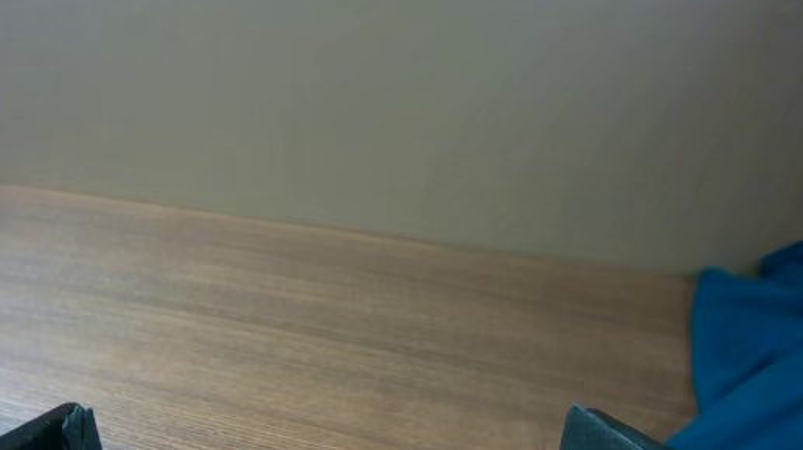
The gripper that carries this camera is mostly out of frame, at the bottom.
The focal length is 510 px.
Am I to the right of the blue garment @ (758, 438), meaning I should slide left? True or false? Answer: False.
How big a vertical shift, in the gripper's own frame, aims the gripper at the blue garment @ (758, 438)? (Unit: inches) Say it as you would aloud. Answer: Down: seven inches.
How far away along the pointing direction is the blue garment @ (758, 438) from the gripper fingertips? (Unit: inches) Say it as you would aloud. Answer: Seven inches.
